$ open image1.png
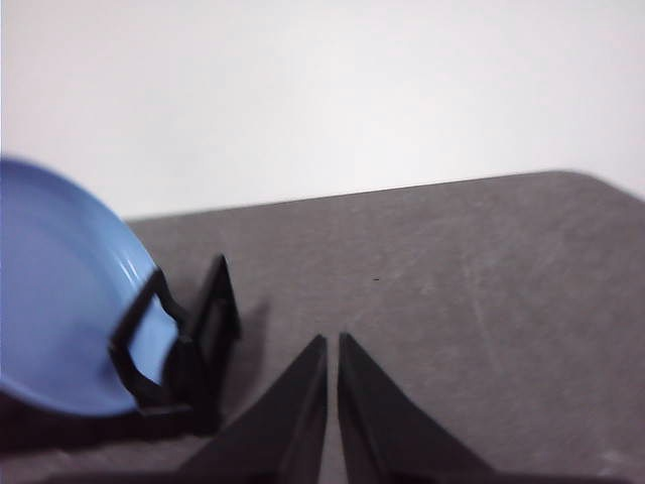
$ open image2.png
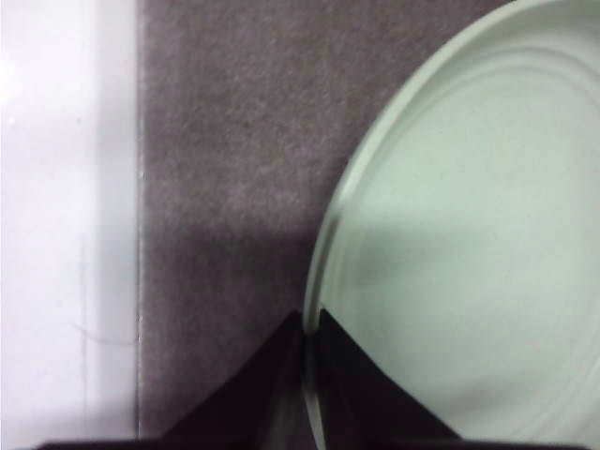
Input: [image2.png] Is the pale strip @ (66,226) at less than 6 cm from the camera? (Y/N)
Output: N
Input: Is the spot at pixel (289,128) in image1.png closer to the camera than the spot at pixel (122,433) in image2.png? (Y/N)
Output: N
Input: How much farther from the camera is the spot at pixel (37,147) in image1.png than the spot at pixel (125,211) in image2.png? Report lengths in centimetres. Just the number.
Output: 52.3
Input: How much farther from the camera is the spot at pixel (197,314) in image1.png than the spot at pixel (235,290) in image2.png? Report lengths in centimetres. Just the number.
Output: 13.6
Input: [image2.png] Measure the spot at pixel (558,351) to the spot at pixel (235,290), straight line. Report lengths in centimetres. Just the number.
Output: 15.3
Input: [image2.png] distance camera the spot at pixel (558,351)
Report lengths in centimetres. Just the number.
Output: 19.9
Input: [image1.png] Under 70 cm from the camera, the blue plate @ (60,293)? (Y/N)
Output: Y
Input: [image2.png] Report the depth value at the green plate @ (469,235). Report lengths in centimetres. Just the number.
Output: 16.8
